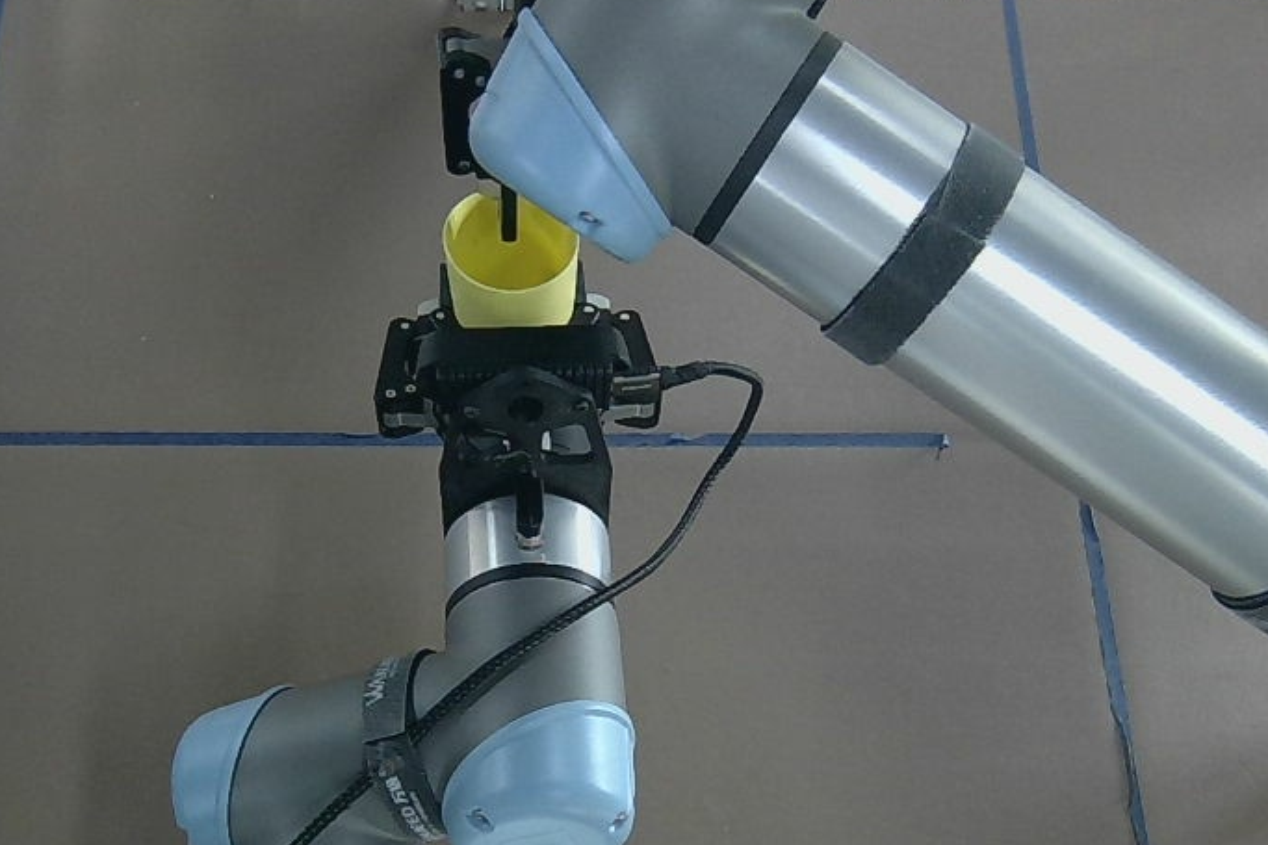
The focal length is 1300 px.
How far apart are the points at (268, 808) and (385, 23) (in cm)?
73.0
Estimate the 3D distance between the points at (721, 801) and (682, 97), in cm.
51.0
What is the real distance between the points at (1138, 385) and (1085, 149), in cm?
69.3
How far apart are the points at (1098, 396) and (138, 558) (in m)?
0.638
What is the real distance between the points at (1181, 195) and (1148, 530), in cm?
67.6
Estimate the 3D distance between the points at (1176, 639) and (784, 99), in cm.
60.4
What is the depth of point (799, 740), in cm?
82.4
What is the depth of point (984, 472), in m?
0.892
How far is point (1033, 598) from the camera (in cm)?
85.9
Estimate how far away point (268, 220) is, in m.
0.966
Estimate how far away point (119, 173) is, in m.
0.974
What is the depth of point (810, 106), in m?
0.390
